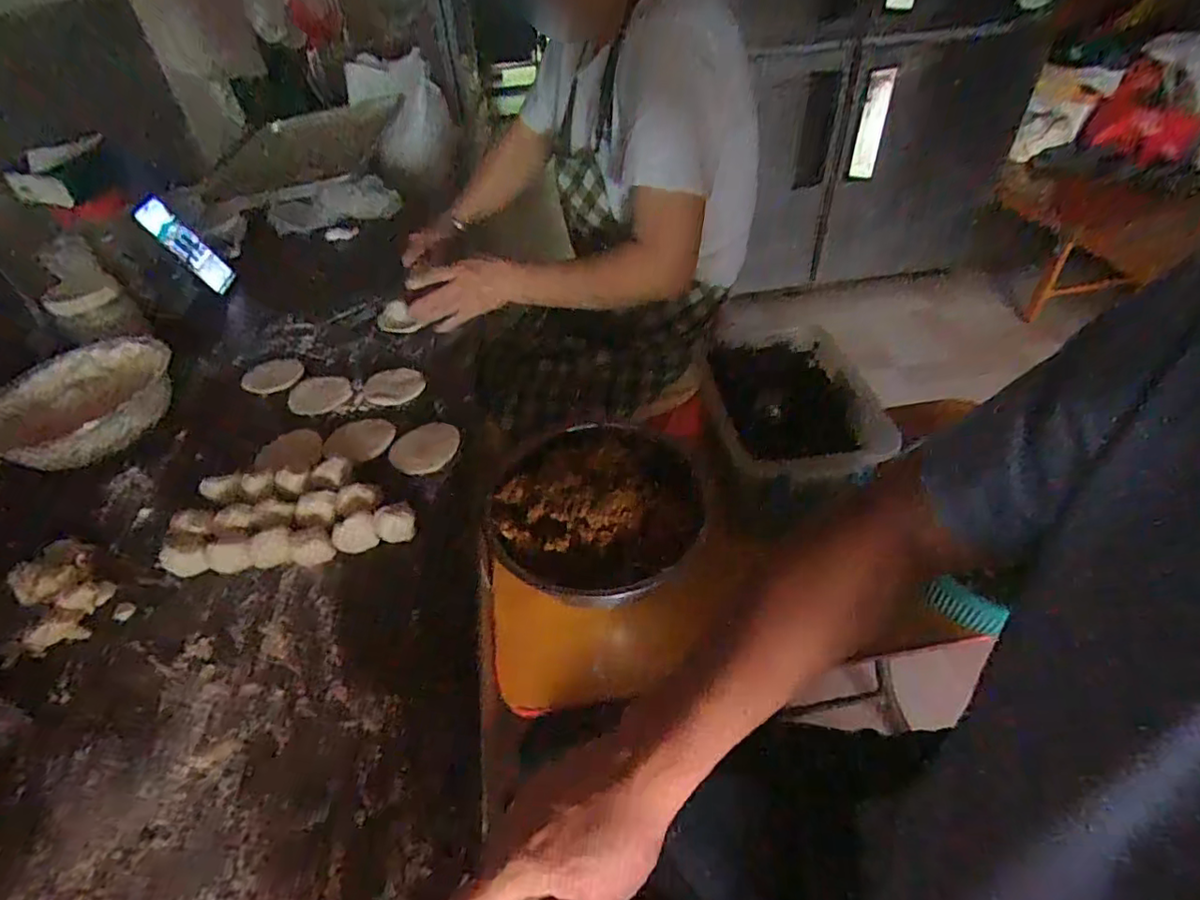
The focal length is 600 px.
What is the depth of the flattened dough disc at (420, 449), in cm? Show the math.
Edge pixels: (392, 466), (459, 432)
Real span: about 8.7 cm
Span in the image = sqrt((459 - 392)^2 + (466 - 432)^2) = 75 px
Distance = focal length * real span / span in the image = 600 * 8.7 / 75 = 69.6 cm
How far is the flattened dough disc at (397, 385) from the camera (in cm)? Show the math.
Edge pixels: (360, 393), (426, 382)
Real span: about 8.7 cm
Span in the image = sqrt((426 - 360)^2 + (393 - 382)^2) = 67 px
Distance = focal length * real span / span in the image = 600 * 8.7 / 67 = 77.9 cm
